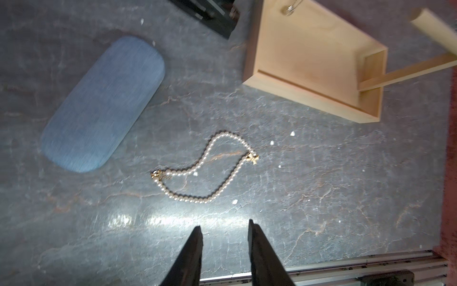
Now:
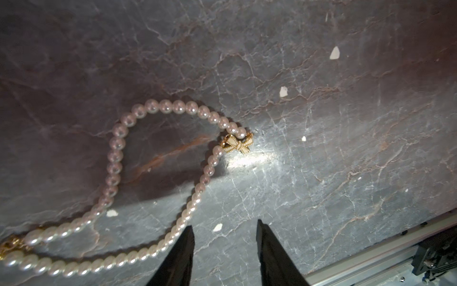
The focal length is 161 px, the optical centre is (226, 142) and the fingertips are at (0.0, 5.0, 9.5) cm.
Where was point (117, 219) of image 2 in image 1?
[196, 178]
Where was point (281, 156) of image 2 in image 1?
[269, 171]
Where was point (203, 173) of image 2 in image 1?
[235, 167]
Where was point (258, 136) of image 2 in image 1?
[260, 158]
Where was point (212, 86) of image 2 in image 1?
[246, 133]
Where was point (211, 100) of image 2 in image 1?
[245, 138]
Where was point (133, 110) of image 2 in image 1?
[221, 133]
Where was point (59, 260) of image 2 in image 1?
[166, 190]
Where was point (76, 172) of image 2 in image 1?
[192, 150]
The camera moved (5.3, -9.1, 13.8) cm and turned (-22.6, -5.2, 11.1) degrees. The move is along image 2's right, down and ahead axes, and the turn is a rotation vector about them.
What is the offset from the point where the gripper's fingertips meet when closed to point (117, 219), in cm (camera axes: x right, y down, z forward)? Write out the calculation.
In image 1: (196, 178)
Lens distortion: small
With the camera's turn undone = (196, 178) rotated by (22.6, 5.2, -11.1) degrees = (212, 118)
Parallax in y = 118 - 219 = -101 px
Pixels from centre = 118 - 142 = -24 px
Depth = (focal length · move down - pixels from centre · move ahead) / parallax = (161 · (-9.1) - (-24) · 13.8) / (-101) = (-1465.1 - (-331.2)) / (-101) = -1133.9 / (-101) = 11.2 cm
Right of the camera ≈ -7.6 cm
Down from the camera ≈ 5.1 cm
From the fingertips = (right, down, depth) - fingertips = (-7.6, 5.1, 11.2) - (0.0, 5.0, 9.5) = (-7.6, 0.1, 1.7) cm
Would the fingertips close on that exact spot? no
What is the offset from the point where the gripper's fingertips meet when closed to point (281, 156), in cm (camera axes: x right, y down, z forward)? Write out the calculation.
In image 1: (269, 171)
Lens distortion: small
With the camera's turn undone = (269, 171) rotated by (22.6, 5.2, -11.1) degrees = (285, 96)
Parallax in y = 96 - 156 = -60 px
Pixels from centre = 96 - 142 = -46 px
Depth = (focal length · move down - pixels from centre · move ahead) / parallax = (161 · (-9.1) - (-46) · 13.8) / (-60) = (-1465.1 - (-634.8)) / (-60) = -830.3 / (-60) = 13.8 cm
Right of the camera = (x - centre x) · depth / focal length = (281 - 226) · 13.8 / 161 = 4.7 cm
Down from the camera = (y - centre y) · depth / focal length = (156 - 142) · 13.8 / 161 = 1.2 cm
From the fingertips = (right, down, depth) - fingertips = (4.7, 1.2, 13.8) - (0.0, 5.0, 9.5) = (4.7, -3.8, 4.3) cm
Would the fingertips close on that exact spot? no
